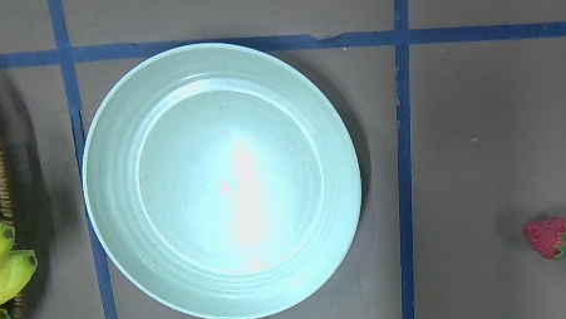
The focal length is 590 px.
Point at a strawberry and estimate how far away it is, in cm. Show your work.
Position in the image: (551, 235)
Edges: (549, 217), (549, 258)
Apparent span = 258 - 217 = 41 px
Real span: about 3.1 cm
Distance from the camera = focal length * real span / apparent span = 590 * 3.1 / 41 = 44.6 cm
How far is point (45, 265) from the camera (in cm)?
45.9
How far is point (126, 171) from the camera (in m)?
0.427
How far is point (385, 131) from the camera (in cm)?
43.0
